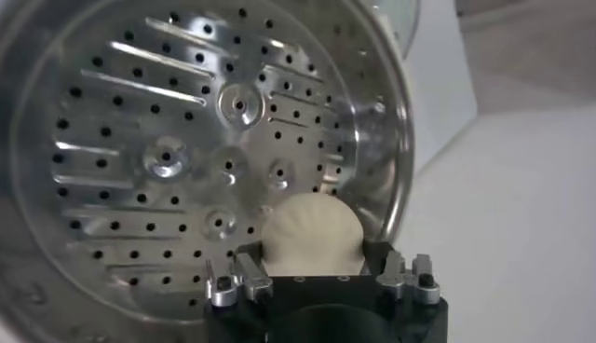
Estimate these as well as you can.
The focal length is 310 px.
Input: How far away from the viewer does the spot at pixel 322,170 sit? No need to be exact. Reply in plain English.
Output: The distance from the camera to the spot at pixel 322,170 comes out to 32 centimeters.
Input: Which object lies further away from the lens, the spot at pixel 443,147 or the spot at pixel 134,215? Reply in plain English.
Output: Between the spot at pixel 443,147 and the spot at pixel 134,215, the greater distance from the camera belongs to the spot at pixel 443,147.
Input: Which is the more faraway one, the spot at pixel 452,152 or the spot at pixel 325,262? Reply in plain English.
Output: When the spot at pixel 452,152 and the spot at pixel 325,262 are compared by camera distance, the farther is the spot at pixel 452,152.
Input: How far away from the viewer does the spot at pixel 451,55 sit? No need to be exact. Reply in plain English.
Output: By my estimate, the spot at pixel 451,55 is 61 centimeters from the camera.
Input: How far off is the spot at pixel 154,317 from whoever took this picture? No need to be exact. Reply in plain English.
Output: The spot at pixel 154,317 lies at roughly 26 centimeters from the camera.
